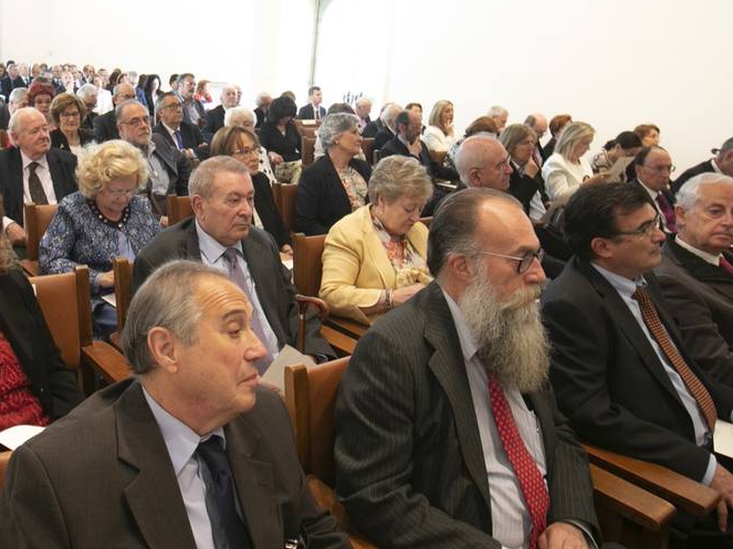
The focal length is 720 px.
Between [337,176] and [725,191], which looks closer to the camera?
[725,191]

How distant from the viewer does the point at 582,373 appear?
7.69ft

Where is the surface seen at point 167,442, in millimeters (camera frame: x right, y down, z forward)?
(-371, 310, 1323)

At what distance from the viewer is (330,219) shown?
4.44 metres

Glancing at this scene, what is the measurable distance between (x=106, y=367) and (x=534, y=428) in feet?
4.29

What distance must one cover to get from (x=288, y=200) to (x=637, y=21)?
517 centimetres

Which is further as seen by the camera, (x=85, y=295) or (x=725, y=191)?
(x=725, y=191)

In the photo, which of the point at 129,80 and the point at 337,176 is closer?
the point at 337,176

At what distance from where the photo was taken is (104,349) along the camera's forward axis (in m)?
2.46

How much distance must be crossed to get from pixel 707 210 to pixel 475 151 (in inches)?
63.4

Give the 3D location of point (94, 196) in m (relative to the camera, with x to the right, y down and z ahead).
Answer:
(-1.22, -0.35, 3.08)

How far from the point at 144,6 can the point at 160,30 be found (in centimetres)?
96

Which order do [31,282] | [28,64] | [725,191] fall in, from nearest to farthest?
[31,282], [725,191], [28,64]

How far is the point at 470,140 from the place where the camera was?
4.45m

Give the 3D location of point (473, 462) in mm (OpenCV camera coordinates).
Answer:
(238, 438, 1827)

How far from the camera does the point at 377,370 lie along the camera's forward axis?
1.79 m

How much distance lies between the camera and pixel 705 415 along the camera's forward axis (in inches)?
101

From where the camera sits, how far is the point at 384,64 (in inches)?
494

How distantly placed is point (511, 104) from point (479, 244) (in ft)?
25.5

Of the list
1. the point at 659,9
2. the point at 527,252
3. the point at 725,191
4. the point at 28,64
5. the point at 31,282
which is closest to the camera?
the point at 527,252

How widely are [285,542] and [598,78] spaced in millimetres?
8022

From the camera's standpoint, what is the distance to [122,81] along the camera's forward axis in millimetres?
8117

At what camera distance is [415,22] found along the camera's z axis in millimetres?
10111
